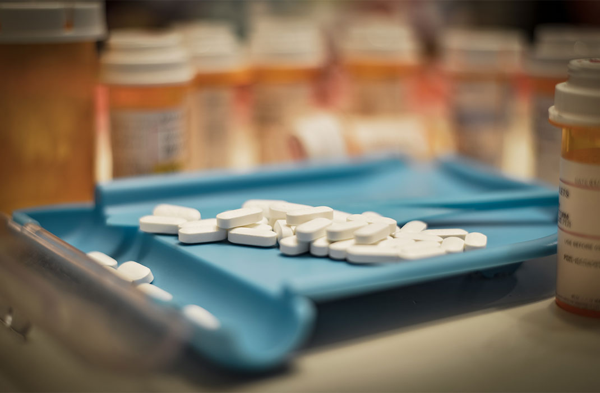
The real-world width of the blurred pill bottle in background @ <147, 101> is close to 1.5 inches.
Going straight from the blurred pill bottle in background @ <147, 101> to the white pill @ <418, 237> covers 6.6 inches.
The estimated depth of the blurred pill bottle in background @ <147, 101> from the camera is 18.1 inches.
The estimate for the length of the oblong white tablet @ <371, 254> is 0.7 inches.
